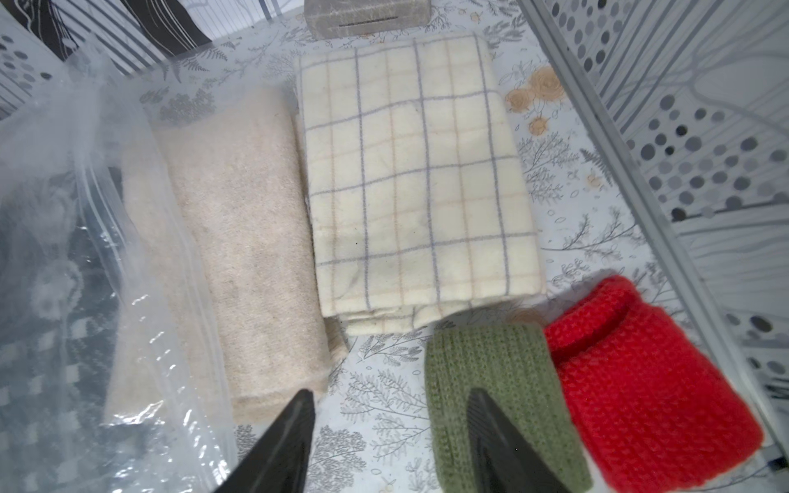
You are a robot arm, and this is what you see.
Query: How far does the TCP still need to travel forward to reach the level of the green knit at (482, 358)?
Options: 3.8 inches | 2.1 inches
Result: 3.8 inches
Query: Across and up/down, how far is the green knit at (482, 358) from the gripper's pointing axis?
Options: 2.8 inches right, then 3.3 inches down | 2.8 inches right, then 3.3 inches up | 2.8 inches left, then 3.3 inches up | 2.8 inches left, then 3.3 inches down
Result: 2.8 inches right, then 3.3 inches down
